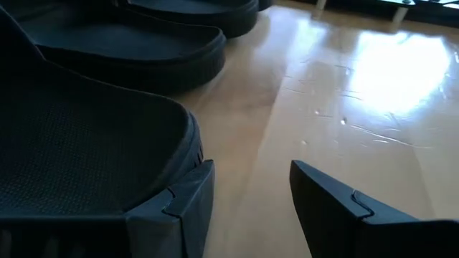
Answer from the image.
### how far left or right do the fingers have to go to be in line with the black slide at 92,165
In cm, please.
left 7.3

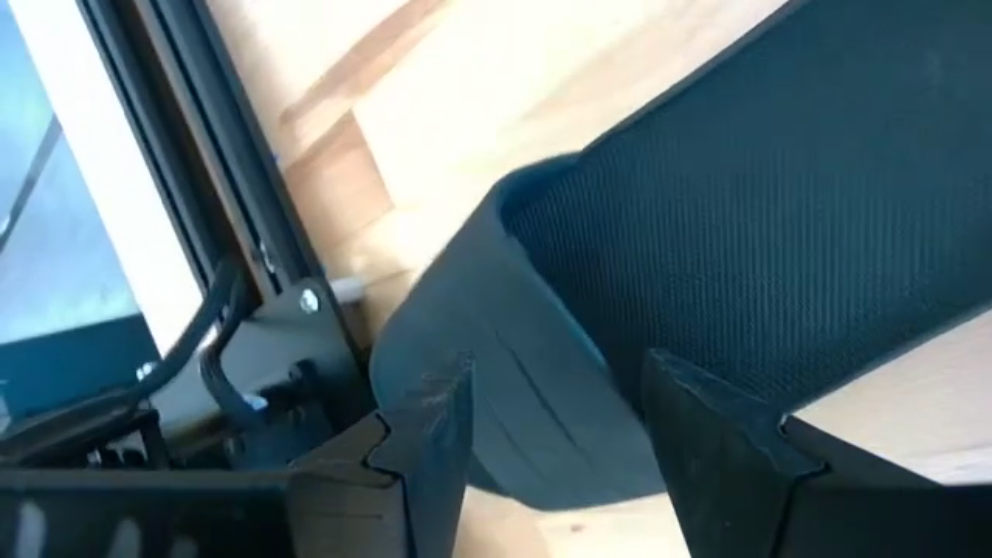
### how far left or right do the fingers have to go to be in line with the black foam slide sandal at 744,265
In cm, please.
right 4.5

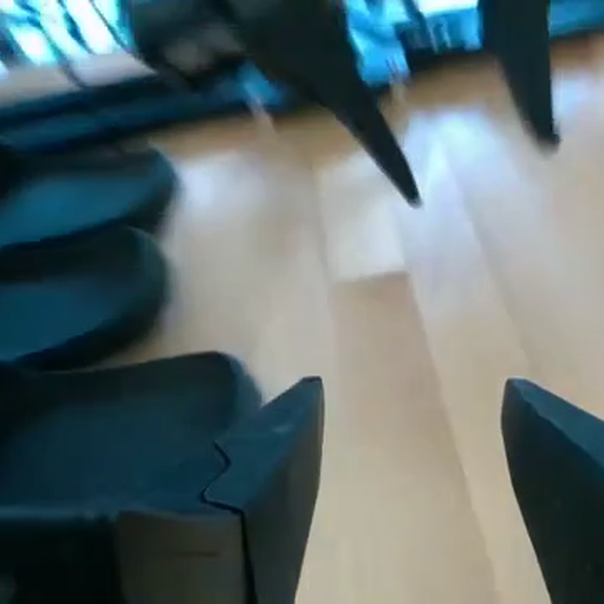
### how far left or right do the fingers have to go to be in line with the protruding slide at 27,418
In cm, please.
left 17.3

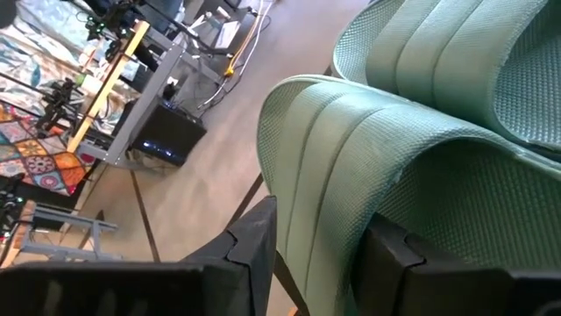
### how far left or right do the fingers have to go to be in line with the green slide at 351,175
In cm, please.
right 1.2

